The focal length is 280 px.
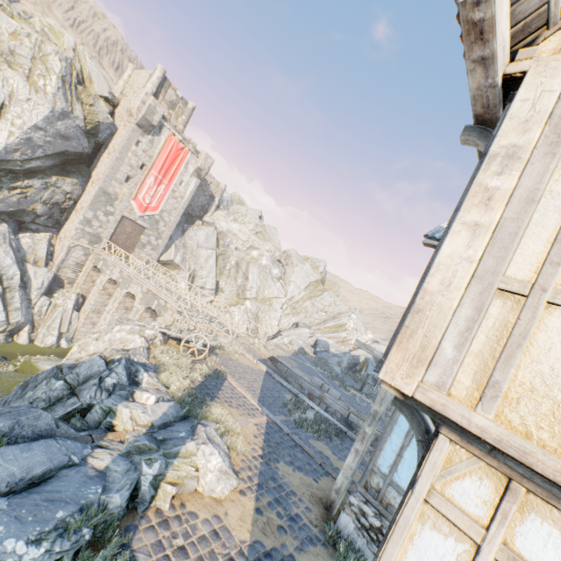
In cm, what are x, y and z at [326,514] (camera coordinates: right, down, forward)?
(112, 571, 684)

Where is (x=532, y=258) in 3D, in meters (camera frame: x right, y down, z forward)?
(1.77, -0.16, 1.97)

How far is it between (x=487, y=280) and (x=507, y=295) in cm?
16

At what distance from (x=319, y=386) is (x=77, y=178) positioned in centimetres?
2686

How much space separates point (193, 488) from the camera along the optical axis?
550 cm

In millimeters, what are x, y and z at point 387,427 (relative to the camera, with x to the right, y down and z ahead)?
(2541, 3503, 6691)

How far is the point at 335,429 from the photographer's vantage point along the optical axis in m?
12.5

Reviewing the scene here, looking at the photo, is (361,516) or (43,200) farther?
(43,200)

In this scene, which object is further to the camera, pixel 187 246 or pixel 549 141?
pixel 187 246

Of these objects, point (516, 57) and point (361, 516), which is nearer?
point (516, 57)

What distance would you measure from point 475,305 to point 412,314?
440 mm

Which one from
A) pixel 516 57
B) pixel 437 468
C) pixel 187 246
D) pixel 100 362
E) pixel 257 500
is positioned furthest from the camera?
pixel 187 246

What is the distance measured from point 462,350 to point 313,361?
26369 millimetres

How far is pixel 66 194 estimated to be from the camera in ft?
80.1

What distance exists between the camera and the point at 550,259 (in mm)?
1871

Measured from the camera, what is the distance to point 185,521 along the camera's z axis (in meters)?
4.85

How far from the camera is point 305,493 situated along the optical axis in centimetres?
721

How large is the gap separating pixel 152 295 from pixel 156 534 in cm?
1995

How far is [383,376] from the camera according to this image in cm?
228

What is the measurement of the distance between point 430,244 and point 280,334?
30394 mm

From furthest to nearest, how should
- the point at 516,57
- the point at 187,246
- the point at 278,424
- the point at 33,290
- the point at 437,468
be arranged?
1. the point at 187,246
2. the point at 33,290
3. the point at 278,424
4. the point at 516,57
5. the point at 437,468

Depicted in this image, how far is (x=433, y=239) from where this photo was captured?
658 cm

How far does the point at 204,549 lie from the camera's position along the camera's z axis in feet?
15.0
